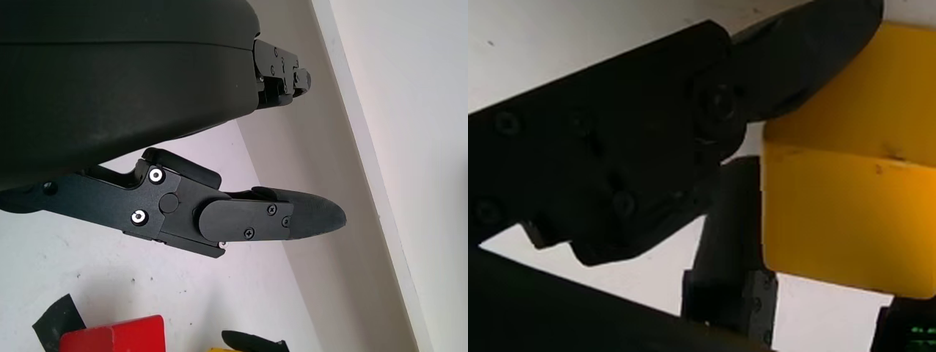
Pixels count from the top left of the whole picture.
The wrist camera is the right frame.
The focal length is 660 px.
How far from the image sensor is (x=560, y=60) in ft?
0.619

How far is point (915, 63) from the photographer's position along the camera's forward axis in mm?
141

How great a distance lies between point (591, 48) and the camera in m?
0.184

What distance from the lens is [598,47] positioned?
0.183m

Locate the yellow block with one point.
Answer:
[880,158]

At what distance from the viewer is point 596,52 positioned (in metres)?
0.185

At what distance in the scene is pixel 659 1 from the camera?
16.8 cm

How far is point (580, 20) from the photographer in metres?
0.176
